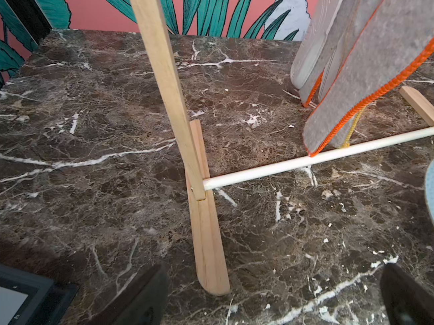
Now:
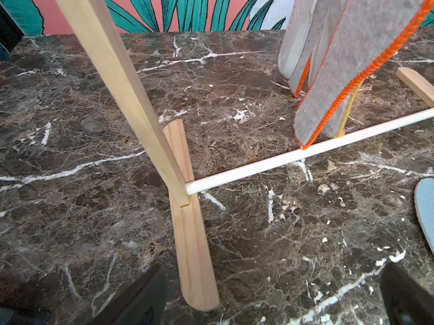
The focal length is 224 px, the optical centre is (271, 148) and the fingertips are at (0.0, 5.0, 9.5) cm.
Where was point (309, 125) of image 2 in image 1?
[317, 135]
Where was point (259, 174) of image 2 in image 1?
[269, 176]
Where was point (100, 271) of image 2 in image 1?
[123, 253]
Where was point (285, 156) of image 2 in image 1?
[294, 161]
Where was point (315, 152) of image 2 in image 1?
[321, 160]
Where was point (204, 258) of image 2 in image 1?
[217, 248]
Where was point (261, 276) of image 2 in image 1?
[267, 268]
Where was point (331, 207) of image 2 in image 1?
[333, 211]
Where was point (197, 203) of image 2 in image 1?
[212, 198]
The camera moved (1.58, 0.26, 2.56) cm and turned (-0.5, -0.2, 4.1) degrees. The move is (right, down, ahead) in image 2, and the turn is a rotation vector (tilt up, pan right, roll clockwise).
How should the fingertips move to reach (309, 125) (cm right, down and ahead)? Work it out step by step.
Match in image 1: (317, 135)
Lens distortion: small
Corrected for the turn = (317, 135) rotated by (0.5, 0.2, -4.1) degrees = (317, 130)
Parallax in x = 317 - 309 = 8 px, too small to triangulate
Estimated depth: about 26.2 cm
Right of the camera: about 4.4 cm
Down from the camera: about -2.5 cm
Offset = (right, down, depth) - fingertips = (4.4, -2.5, 26.2) - (0.0, 5.0, 9.5) = (4.4, -7.5, 16.7) cm
Between the fingers? no
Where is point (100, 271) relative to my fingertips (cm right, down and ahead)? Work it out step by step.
Match in image 1: (123, 253)
Lens distortion: small
Corrected for the turn = (123, 253) rotated by (0.5, 0.2, -4.1) degrees = (132, 261)
Parallax in x = 132 - 100 = 32 px
Pixels from centre = 132 - 271 = -139 px
Depth = (focal length * move right - pixels from centre * move ahead) / parallax = (224 * 1.58 - (-139) * 2.56) / 32 = (353.92 - (-355.84)) / 32 = 709.76 / 32 = 22.2 cm
Right of the camera: about -17.0 cm
Down from the camera: about 11.5 cm
Offset = (right, down, depth) - fingertips = (-17.0, 11.5, 22.2) - (0.0, 5.0, 9.5) = (-17.0, 6.5, 12.7) cm
Between the fingers? no
